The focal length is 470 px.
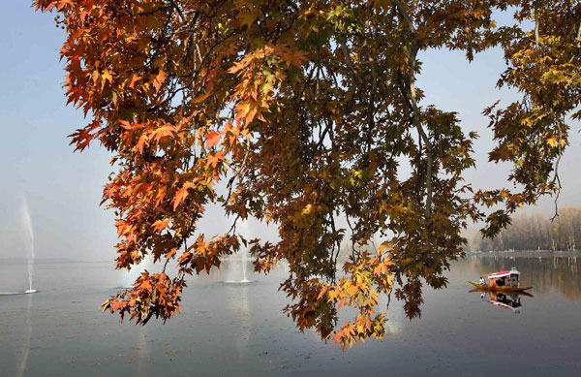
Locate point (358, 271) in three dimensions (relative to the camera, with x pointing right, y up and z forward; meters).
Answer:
(0.73, -0.89, 5.02)

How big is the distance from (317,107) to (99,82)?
3.52 m

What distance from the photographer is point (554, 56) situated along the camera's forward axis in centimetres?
873

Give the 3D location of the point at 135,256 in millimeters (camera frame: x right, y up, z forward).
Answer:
(-1464, -639, 4449)

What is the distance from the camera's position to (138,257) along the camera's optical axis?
178 inches

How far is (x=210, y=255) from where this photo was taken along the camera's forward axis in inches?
171

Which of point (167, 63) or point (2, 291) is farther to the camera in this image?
point (2, 291)

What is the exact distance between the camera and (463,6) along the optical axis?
6836 millimetres

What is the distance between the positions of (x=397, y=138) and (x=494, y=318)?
2594 cm

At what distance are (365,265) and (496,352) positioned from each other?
1844 centimetres

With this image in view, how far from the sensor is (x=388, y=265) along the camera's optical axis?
513 centimetres

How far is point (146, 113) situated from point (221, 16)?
1826 mm

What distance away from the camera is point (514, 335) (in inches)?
930

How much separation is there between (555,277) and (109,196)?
5658 centimetres

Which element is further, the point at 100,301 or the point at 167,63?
the point at 100,301

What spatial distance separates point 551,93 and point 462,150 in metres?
3.13

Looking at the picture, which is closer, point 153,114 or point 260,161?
point 153,114

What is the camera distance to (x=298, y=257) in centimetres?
619

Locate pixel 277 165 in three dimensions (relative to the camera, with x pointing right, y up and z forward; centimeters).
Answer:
(-20, 35, 716)

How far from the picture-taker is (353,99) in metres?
7.04

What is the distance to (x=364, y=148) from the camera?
689 cm

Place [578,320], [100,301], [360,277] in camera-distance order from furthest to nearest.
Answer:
1. [100,301]
2. [578,320]
3. [360,277]

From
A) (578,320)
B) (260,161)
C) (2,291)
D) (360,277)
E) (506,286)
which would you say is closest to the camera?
(360,277)
